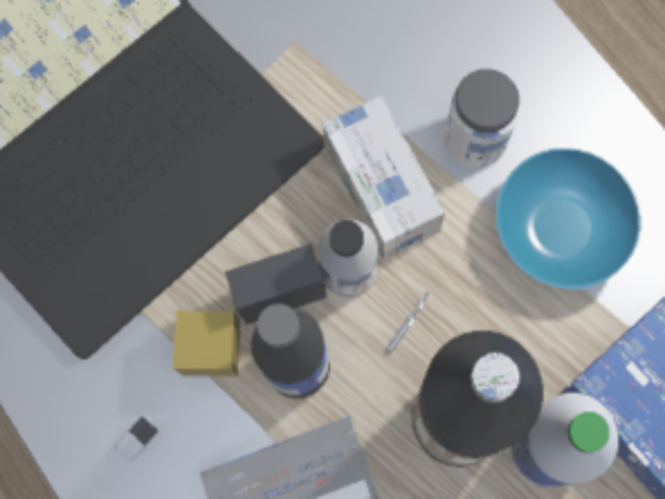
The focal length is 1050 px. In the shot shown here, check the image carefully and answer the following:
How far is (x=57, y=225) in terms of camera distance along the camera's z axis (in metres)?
1.040

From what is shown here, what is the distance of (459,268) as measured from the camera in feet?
3.373

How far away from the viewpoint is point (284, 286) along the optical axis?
94.9 cm

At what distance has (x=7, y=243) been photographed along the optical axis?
40.88 inches

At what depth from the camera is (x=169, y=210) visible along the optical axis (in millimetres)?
1041

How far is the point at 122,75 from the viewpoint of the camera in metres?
1.076

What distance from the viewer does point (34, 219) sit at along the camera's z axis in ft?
3.419

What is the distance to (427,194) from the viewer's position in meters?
0.973

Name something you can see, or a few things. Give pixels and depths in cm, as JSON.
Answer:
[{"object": "laptop", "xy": [66, 104], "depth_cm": 107.0}, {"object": "bowl", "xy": [569, 216], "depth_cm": 103.2}, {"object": "bottle", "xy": [567, 443], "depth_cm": 80.8}]

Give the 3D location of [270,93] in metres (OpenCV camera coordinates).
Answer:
(-0.062, -0.159, 1.067)
